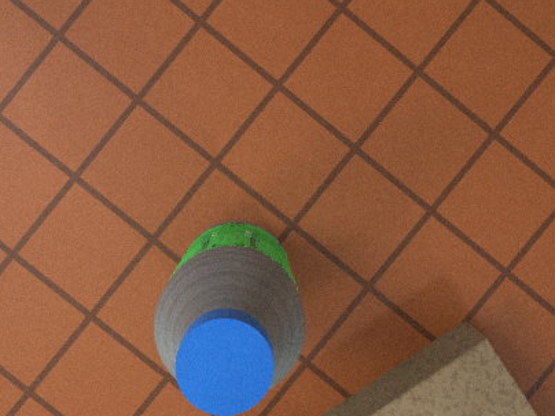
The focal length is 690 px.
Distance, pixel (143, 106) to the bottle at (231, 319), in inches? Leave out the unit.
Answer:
6.9
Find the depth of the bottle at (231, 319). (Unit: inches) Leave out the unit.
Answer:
8.3
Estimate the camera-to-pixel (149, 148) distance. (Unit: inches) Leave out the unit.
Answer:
14.0
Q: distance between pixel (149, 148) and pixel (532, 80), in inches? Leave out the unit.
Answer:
8.0
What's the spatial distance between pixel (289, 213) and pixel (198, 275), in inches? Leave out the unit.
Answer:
4.8
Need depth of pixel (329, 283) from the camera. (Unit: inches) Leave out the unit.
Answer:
14.4
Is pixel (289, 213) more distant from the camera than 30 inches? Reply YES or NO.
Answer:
NO
